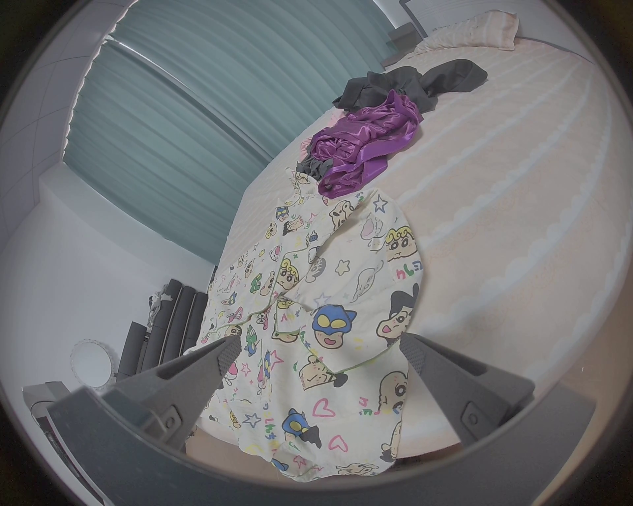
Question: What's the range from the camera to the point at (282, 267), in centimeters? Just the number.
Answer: 26.6

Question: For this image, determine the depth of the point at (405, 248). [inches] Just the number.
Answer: 5.6

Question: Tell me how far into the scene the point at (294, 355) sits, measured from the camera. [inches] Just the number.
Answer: 7.2

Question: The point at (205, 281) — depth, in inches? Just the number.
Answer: 77.5

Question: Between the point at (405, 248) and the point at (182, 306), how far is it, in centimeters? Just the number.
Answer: 216.9

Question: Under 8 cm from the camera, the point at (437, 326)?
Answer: no

